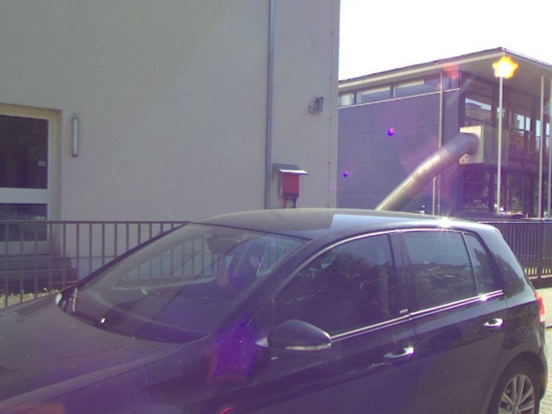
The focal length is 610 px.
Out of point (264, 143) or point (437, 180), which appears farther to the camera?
point (437, 180)

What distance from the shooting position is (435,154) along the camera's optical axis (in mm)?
22258

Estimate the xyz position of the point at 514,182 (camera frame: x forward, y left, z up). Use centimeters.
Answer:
(2634, -1043, 101)

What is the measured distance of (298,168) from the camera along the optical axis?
14083 mm

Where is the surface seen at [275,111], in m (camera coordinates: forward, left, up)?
(13.76, 0.01, 2.06)

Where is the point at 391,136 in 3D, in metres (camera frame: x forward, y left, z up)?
(25.90, -4.94, 2.90)

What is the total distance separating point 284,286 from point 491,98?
25.0 metres

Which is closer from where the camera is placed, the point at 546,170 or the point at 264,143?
the point at 264,143

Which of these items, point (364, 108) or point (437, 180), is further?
point (364, 108)

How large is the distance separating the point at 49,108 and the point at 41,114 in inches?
6.6

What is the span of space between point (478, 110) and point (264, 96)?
16.5 m

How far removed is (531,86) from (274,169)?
58.5ft

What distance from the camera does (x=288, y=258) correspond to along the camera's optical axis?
2.78 metres

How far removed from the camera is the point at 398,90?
89.6 ft

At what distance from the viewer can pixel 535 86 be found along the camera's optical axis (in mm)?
26696

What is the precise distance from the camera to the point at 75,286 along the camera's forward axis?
3.50 meters

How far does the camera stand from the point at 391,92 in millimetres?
26113

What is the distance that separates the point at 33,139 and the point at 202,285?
10556mm

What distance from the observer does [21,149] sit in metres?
13.9

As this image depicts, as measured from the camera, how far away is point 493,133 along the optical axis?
898 inches

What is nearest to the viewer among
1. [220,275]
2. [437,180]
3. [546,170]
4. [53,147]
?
[220,275]

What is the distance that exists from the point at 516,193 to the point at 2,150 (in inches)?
943

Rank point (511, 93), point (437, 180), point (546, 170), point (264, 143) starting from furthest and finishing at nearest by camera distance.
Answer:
1. point (546, 170)
2. point (511, 93)
3. point (437, 180)
4. point (264, 143)
